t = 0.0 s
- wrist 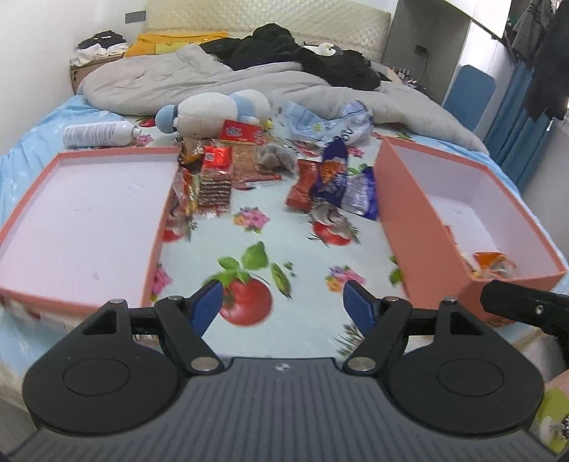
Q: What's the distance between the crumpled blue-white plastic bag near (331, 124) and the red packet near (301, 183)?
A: about 272 millimetres
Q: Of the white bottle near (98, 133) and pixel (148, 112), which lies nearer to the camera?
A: the white bottle near (98, 133)
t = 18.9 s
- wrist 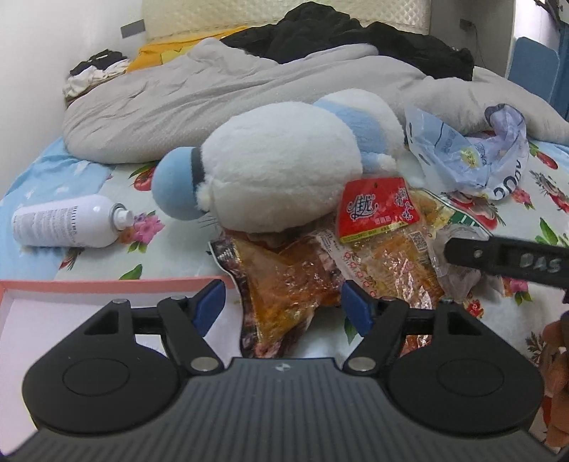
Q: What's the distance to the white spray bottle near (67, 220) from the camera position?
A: about 211 millimetres
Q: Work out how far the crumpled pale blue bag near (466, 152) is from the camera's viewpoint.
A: about 302 millimetres
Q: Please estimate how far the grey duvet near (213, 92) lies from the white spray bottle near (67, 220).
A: about 270 millimetres
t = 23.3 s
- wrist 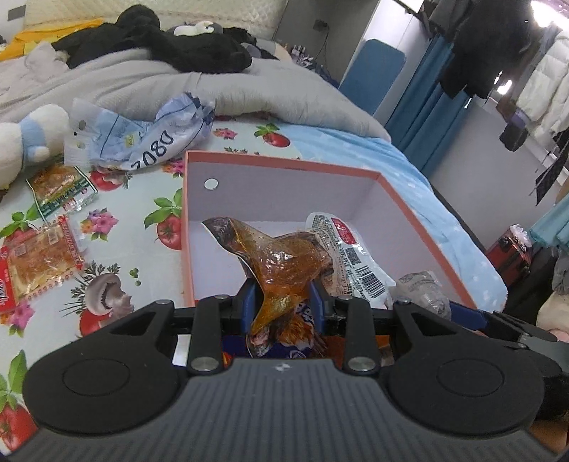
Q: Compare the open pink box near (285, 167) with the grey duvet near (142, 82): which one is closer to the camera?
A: the open pink box
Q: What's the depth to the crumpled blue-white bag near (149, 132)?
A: about 387 millimetres
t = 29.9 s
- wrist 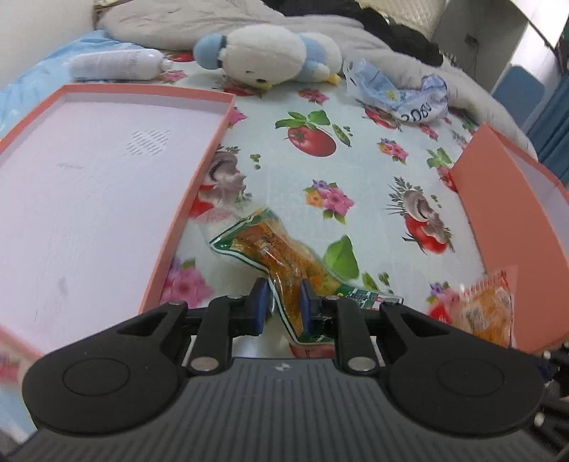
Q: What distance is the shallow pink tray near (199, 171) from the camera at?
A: about 232 millimetres
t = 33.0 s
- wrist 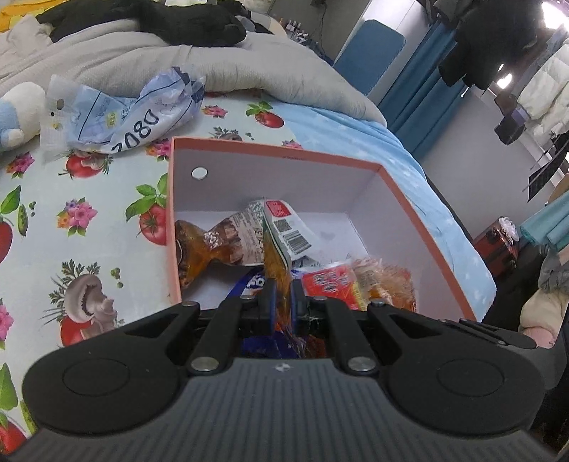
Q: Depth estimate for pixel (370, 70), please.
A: about 1394 millimetres
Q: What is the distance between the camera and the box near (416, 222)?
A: about 328 millimetres
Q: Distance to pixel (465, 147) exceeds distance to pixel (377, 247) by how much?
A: about 1297 millimetres
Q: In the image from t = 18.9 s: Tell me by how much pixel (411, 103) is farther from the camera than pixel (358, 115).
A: about 88 millimetres
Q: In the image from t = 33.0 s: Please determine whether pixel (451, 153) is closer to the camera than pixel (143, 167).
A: no
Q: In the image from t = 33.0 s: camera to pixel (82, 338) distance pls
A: about 190 millimetres
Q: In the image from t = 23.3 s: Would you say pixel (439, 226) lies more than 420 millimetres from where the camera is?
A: yes
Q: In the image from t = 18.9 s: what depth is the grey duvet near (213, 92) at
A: about 355 millimetres
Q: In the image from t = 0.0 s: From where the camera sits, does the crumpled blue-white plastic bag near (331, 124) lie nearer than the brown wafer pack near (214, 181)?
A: no
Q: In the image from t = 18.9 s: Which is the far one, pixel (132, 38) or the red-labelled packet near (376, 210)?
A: pixel (132, 38)
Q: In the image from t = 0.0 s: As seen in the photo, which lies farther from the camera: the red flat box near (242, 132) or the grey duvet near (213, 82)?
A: the grey duvet
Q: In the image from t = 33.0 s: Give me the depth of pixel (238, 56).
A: about 545 millimetres
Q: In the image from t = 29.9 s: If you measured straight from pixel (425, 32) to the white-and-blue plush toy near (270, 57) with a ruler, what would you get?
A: about 1884 millimetres
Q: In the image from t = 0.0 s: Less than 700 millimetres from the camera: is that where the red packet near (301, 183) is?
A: yes
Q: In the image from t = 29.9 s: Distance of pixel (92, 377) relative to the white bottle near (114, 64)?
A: about 495 millimetres
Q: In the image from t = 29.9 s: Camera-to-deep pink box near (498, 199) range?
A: about 269 millimetres
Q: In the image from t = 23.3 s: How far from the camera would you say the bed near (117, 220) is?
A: about 325 millimetres
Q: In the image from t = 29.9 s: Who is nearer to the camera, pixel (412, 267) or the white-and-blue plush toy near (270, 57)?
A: pixel (412, 267)
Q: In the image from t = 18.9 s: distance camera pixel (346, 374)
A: about 56 millimetres
